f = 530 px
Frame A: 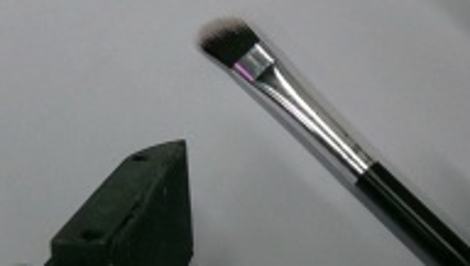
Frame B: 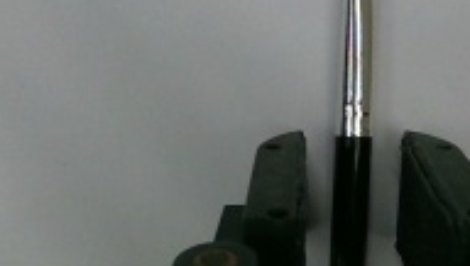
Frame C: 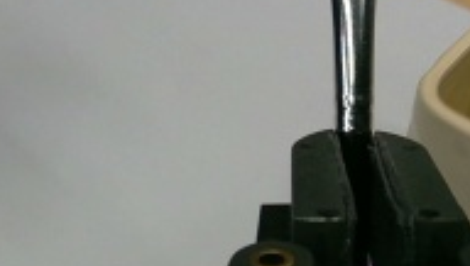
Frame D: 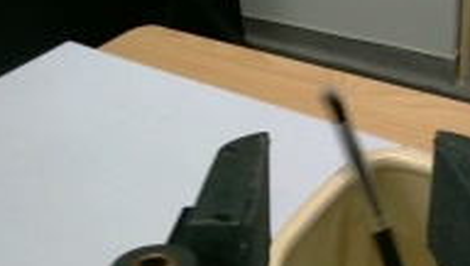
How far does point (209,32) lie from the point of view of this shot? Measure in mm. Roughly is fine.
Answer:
1640 mm
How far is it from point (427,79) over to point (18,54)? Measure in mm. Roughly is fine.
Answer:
1090 mm
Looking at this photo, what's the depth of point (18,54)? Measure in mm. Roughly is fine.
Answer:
1320 mm
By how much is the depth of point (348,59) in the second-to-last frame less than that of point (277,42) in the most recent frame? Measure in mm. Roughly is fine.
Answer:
1740 mm
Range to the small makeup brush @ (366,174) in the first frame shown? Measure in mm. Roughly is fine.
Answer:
113 mm
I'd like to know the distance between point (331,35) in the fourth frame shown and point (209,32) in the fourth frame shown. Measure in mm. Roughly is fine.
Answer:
390 mm
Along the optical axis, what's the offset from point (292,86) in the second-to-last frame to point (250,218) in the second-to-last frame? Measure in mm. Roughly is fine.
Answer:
-63 mm
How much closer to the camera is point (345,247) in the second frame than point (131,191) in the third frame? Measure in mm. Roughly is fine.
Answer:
212 mm
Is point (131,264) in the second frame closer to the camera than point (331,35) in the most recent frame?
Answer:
Yep
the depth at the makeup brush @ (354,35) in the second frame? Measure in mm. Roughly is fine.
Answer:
106 mm
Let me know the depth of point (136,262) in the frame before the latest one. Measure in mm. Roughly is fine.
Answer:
286 mm
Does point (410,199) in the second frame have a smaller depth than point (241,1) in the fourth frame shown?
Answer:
Yep
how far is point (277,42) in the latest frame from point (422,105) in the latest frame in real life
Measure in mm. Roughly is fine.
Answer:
1440 mm
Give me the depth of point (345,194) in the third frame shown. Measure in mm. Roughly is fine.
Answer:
80 mm
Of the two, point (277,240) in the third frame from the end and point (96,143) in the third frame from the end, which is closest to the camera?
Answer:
Point (277,240) in the third frame from the end
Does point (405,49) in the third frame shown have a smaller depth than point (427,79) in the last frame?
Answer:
Yep
